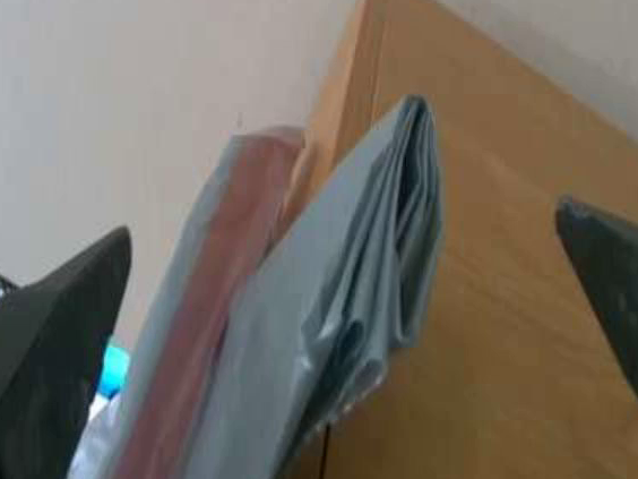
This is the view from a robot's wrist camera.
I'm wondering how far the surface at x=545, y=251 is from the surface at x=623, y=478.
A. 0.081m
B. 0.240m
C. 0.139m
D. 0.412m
A. 0.081m
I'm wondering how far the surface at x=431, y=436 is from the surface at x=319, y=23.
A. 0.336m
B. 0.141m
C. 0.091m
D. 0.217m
A. 0.336m
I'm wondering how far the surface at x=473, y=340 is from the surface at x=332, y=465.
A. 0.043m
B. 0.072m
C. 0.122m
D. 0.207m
B. 0.072m
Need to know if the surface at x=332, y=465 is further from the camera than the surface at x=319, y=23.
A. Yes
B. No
B. No
